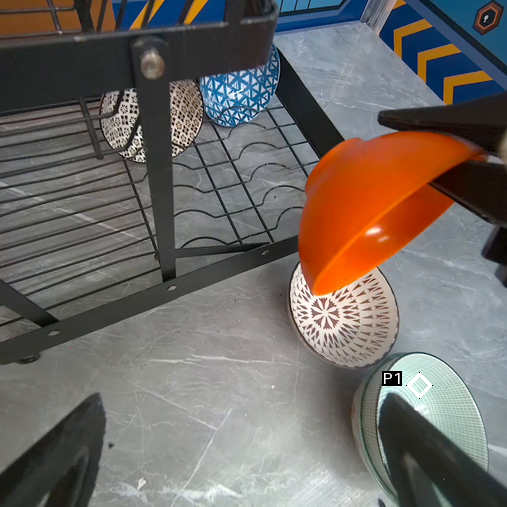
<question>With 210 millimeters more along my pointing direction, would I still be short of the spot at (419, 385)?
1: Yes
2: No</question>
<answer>2: No</answer>
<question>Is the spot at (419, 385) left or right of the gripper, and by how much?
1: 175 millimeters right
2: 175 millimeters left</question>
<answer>1: 175 millimeters right</answer>
